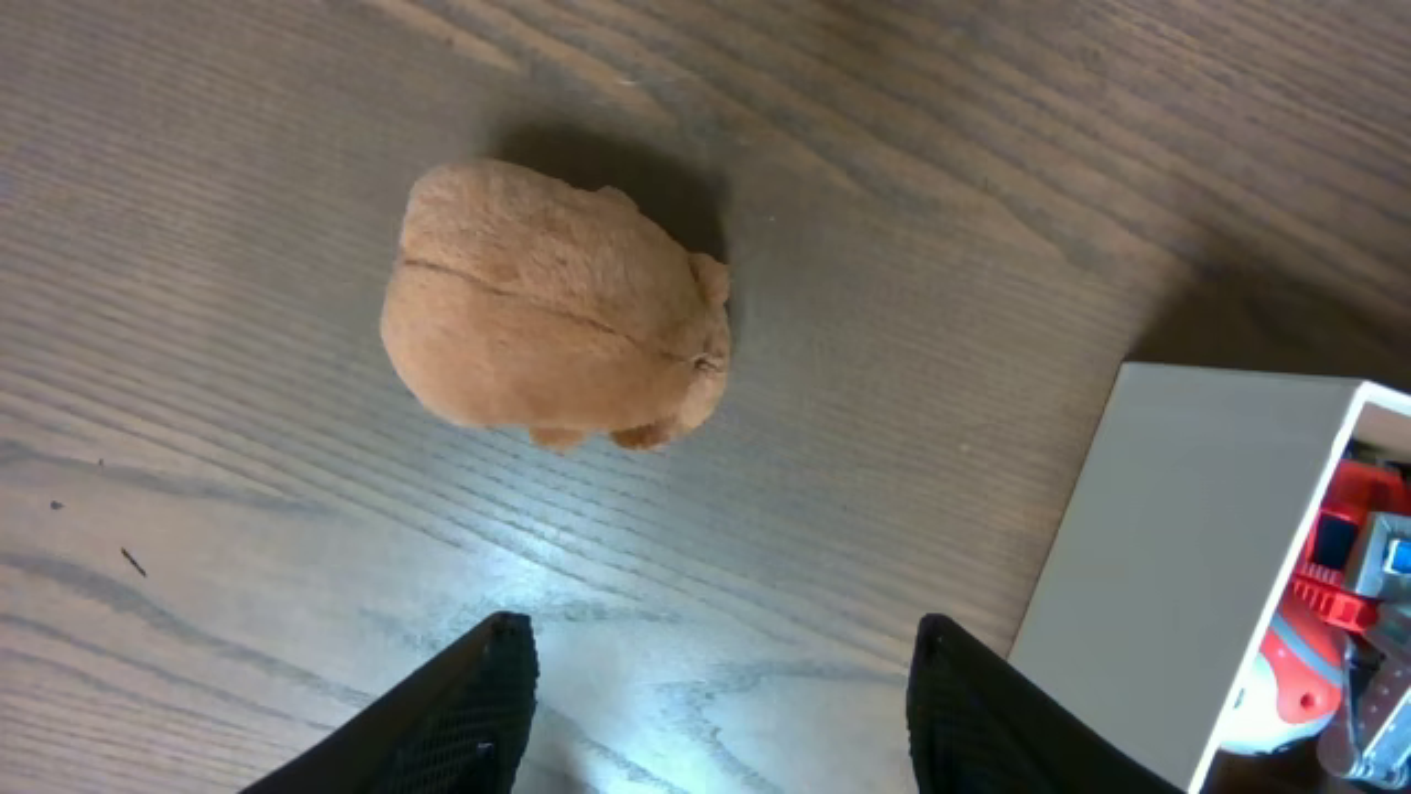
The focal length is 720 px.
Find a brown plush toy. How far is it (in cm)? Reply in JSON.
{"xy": [556, 331], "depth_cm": 18.7}
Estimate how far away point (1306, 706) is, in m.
0.225
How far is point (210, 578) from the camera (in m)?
0.276
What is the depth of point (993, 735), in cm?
6.8
